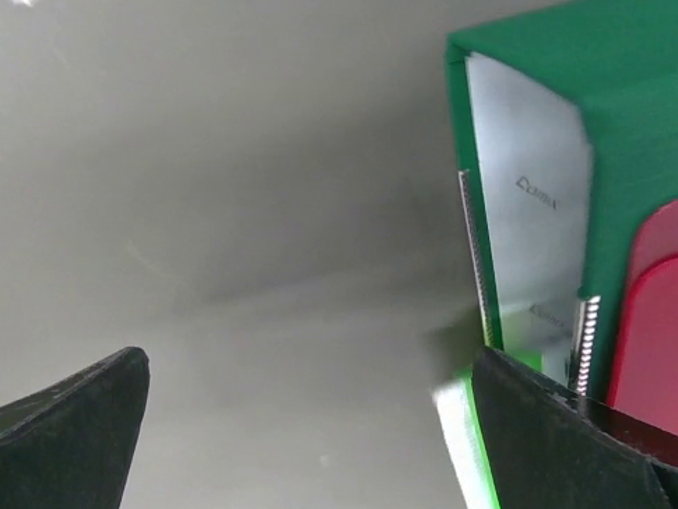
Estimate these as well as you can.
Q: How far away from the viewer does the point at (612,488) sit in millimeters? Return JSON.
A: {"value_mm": 80}
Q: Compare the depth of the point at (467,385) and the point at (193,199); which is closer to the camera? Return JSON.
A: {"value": "point at (193,199)"}
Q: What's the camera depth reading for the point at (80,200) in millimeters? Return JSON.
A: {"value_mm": 143}
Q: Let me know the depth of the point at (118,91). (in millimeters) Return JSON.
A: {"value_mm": 133}
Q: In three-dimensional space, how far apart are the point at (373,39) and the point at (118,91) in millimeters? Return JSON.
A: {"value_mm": 63}
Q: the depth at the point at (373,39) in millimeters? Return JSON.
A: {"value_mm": 136}
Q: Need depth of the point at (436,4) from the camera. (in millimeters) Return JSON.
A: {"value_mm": 134}
